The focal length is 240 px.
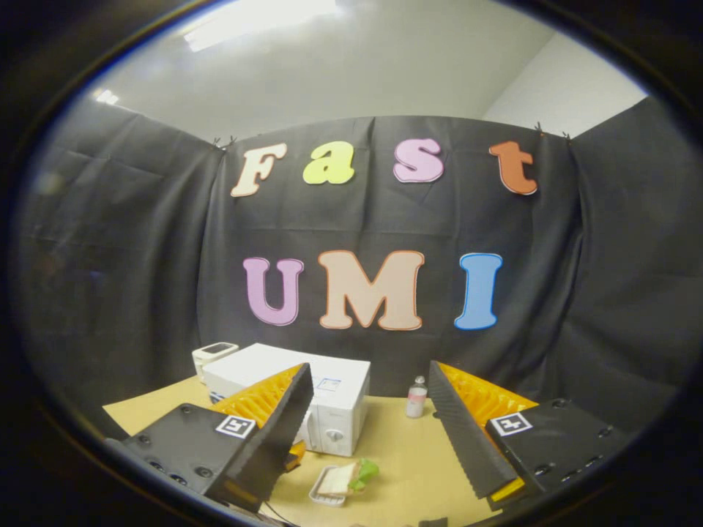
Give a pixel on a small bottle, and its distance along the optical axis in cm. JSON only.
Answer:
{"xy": [417, 399], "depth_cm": 59.9}

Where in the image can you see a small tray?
(326, 500)

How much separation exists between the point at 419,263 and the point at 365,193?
0.35 metres

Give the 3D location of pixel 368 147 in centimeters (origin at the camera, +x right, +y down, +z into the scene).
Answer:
(6.0, -53.8, 85.1)

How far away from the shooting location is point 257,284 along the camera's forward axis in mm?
932

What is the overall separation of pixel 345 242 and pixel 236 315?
2.049 feet

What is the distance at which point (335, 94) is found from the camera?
927 mm

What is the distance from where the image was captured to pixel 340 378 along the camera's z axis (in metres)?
0.55

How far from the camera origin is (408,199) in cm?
79.6

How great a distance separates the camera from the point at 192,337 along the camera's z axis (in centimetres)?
96.2

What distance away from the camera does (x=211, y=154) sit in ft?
3.29

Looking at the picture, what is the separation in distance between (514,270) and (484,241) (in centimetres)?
16.5

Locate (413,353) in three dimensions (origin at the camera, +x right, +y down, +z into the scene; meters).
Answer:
(0.214, 0.364, 0.755)

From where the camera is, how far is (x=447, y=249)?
75.1 cm

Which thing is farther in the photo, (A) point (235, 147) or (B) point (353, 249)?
(A) point (235, 147)

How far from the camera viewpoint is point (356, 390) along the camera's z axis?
19.24 inches

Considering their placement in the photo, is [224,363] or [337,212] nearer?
[224,363]

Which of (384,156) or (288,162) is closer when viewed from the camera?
(384,156)

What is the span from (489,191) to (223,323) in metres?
1.31
